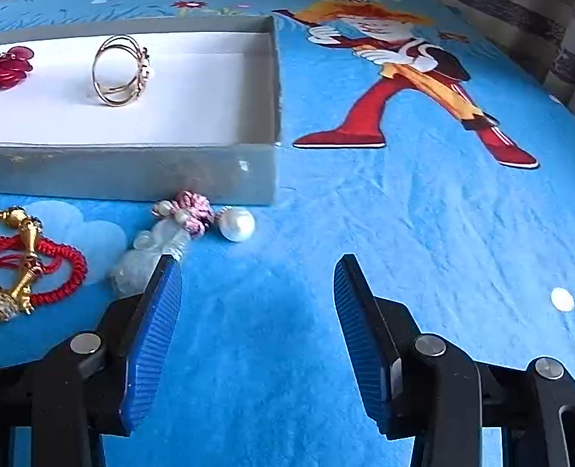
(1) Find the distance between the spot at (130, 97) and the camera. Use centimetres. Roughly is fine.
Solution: Approximately 23 centimeters.
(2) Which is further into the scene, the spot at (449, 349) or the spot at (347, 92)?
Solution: The spot at (347, 92) sits farther back.
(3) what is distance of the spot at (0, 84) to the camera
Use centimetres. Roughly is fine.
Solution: 23 centimeters, roughly.
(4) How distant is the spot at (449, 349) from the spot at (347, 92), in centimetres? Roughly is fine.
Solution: Best guess: 21 centimeters.
